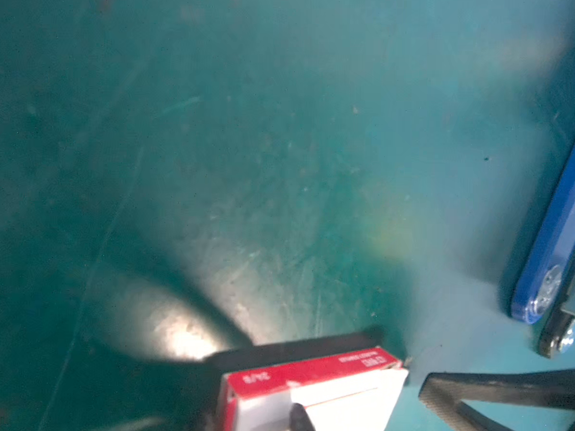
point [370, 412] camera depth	12 centimetres
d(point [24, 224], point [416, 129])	11 centimetres
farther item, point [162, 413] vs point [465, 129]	point [465, 129]
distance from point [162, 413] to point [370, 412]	7 centimetres
